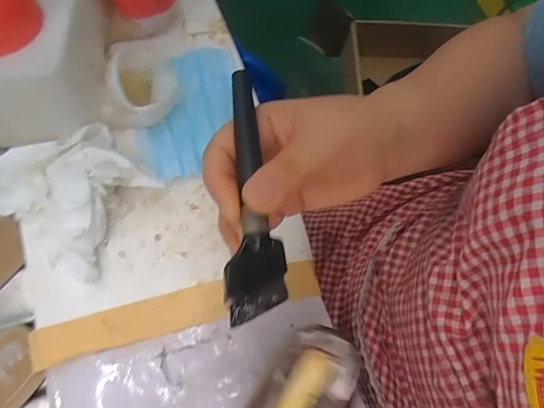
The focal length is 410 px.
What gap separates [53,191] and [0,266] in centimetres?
13.2

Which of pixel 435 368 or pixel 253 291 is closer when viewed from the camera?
pixel 253 291

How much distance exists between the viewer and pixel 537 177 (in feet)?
0.736

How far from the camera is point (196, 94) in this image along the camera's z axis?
42.3 centimetres

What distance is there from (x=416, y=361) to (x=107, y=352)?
0.250 metres

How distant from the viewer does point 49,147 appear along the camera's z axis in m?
0.362

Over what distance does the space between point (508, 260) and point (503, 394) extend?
74 millimetres

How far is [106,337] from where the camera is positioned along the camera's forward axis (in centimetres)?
34.3

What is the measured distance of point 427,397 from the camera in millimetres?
320

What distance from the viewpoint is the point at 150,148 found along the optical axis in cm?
40.9

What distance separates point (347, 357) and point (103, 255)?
234 millimetres

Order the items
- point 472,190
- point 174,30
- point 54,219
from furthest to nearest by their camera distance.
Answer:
point 174,30, point 54,219, point 472,190

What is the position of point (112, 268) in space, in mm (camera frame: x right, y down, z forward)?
(-144, 58, 364)

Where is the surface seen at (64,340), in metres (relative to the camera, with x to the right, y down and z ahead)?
(-0.174, 0.114, 0.337)

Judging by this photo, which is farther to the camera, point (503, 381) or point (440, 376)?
point (440, 376)

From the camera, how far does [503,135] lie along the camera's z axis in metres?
0.258

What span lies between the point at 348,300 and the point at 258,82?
2.567 feet

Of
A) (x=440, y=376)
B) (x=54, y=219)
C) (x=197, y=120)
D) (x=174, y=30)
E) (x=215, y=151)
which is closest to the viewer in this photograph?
(x=215, y=151)

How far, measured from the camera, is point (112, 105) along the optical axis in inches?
15.48

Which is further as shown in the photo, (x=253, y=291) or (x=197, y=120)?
(x=197, y=120)

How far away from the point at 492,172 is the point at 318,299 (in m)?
0.190

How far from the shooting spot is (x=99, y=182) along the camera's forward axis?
347 mm

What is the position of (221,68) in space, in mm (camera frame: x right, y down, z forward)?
(-53, -143, 434)
